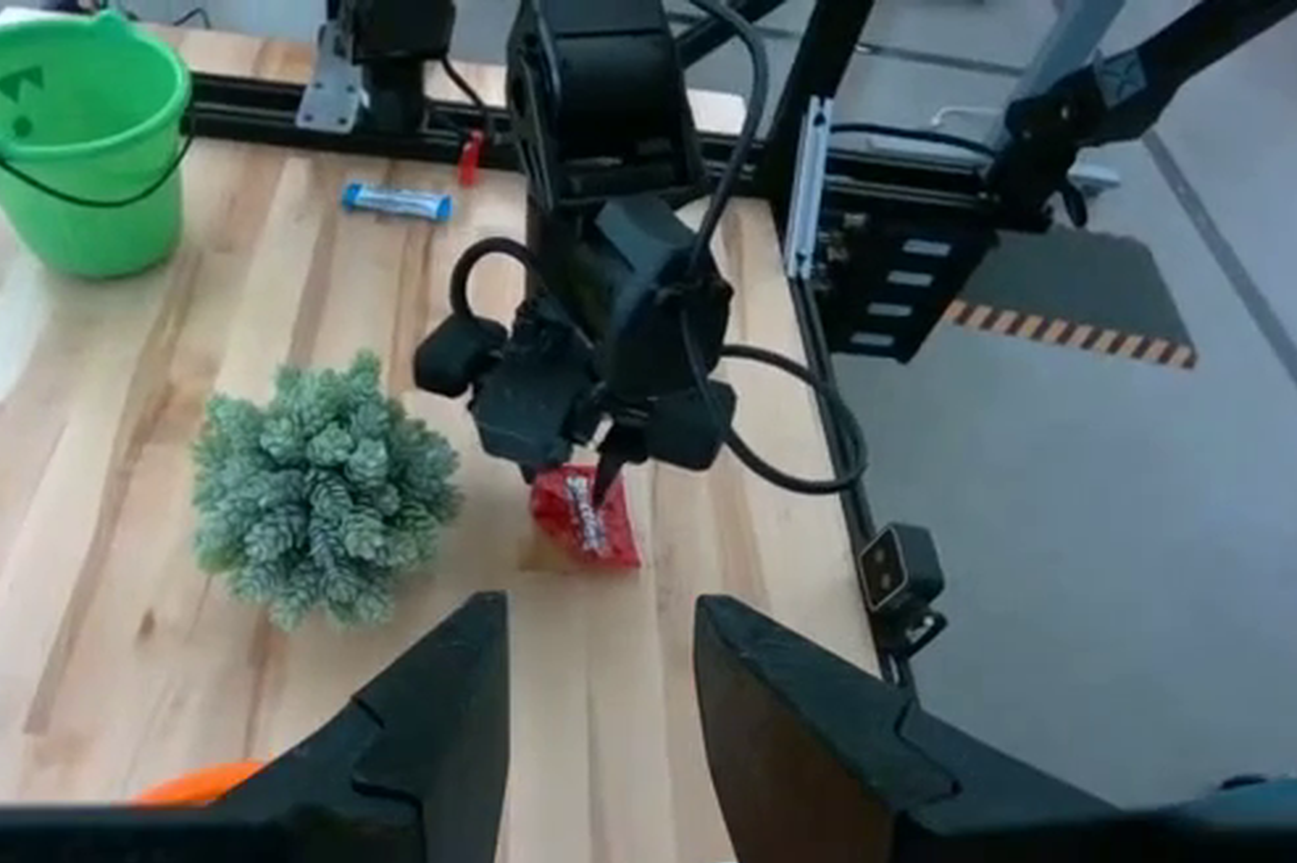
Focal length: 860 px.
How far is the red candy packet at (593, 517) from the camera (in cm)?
57.3
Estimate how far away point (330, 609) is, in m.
0.444
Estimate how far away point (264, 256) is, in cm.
68.4
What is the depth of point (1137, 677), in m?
1.530
